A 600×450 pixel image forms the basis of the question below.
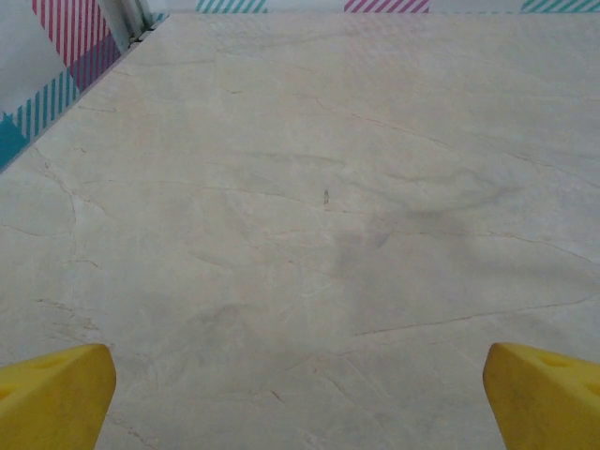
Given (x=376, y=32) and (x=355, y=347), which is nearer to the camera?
(x=355, y=347)

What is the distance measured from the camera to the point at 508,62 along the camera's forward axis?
11.16 inches

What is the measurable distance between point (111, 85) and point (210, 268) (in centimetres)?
22.8

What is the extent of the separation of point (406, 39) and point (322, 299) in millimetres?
267

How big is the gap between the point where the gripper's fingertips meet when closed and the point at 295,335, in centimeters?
6.4

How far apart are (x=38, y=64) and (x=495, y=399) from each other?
433mm

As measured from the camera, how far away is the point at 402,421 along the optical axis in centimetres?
13.1

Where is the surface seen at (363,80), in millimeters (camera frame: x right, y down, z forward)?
(52, -112, 284)

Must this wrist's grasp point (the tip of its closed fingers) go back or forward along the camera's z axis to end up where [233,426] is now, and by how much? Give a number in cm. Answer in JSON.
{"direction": "forward", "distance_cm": 4.2}

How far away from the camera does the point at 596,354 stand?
0.14m

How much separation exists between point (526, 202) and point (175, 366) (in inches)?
7.44

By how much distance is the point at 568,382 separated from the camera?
70 mm

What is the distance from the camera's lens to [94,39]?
1.314 feet

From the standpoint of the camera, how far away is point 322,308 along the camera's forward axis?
0.533 feet

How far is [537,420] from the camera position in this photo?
75 mm

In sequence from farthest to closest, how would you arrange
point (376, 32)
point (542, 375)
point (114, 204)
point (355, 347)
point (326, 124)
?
1. point (376, 32)
2. point (326, 124)
3. point (114, 204)
4. point (355, 347)
5. point (542, 375)

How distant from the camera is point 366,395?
0.14 meters

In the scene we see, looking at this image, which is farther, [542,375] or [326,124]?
[326,124]

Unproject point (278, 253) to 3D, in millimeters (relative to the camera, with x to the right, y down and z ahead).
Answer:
(-9, 14, 184)

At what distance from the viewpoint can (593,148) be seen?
0.21 m

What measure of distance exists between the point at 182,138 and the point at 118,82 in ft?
0.38

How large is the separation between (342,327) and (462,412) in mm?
53

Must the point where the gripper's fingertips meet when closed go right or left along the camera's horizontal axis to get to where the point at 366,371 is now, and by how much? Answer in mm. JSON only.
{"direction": "right", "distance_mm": 25}

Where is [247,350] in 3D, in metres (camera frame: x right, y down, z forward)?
(-0.020, 0.052, 0.154)

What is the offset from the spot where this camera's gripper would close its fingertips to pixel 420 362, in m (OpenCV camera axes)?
(0.047, 0.019, 0.051)

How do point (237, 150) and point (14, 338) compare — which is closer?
point (14, 338)

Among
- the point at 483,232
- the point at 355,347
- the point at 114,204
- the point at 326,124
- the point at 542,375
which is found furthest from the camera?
the point at 326,124
